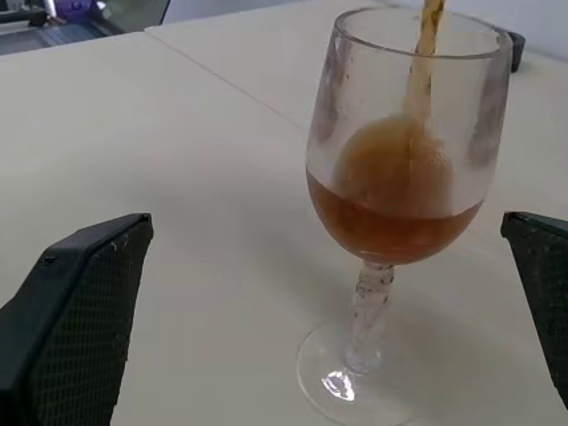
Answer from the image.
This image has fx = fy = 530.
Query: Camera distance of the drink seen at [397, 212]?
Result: 18.0 centimeters
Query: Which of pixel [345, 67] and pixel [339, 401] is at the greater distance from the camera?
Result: pixel [339, 401]
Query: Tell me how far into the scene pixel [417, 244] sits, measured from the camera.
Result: 18.7 centimeters
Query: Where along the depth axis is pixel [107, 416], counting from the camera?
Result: 7.9 centimeters
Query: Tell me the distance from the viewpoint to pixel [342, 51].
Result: 17.3 centimeters
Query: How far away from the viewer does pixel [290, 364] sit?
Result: 27.9 centimeters
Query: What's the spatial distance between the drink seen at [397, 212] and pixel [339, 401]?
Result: 12.5 centimeters
